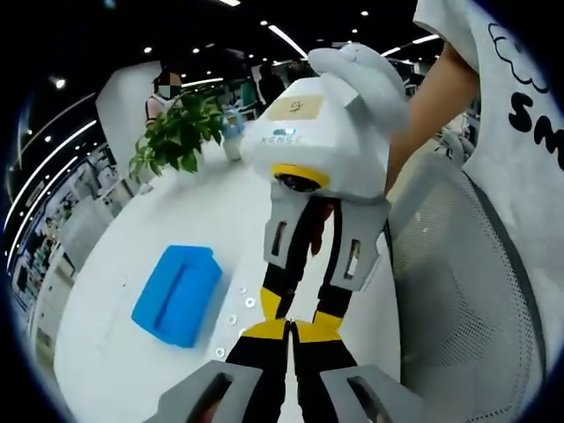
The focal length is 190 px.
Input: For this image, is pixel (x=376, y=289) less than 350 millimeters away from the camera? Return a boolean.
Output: True
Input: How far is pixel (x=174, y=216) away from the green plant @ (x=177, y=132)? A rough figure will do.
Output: 258 millimeters
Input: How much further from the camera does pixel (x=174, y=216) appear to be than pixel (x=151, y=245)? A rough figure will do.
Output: 79 millimeters
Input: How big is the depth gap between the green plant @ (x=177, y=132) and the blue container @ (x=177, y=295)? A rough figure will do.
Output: 143 millimeters
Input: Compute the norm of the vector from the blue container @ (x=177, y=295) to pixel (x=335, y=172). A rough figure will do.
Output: 347 millimeters
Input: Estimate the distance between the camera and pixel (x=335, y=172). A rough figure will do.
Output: 68 millimeters
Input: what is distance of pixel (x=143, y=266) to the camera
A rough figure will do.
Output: 359 millimeters
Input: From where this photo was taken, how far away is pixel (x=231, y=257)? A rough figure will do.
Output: 333 millimeters
